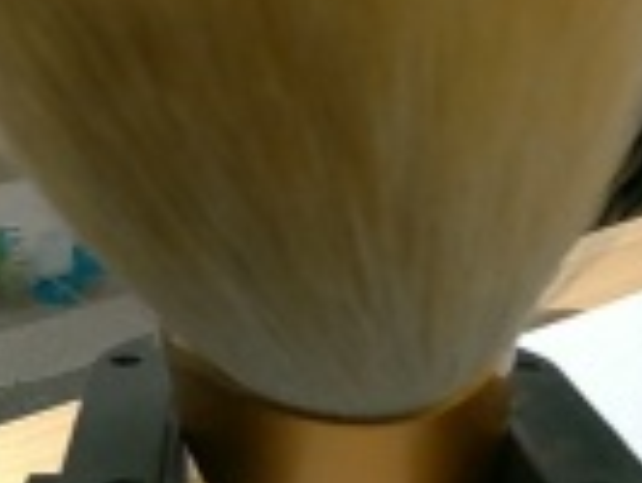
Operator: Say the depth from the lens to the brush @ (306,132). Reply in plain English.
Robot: It's 0.061 m away.
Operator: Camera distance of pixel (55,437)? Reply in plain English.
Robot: It's roughly 0.487 m from the lens.
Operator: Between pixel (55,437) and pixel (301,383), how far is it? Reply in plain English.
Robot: Straight line: 0.439 m.
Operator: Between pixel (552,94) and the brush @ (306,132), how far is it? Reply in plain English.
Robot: That's roughly 0.015 m.
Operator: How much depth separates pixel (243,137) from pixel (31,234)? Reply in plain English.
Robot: My estimate is 1.969 m.
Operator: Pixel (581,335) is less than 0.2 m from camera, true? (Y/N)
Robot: N
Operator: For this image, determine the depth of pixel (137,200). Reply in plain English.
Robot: Somewhere near 0.065 m.
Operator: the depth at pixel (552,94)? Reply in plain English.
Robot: It's roughly 0.064 m from the lens.
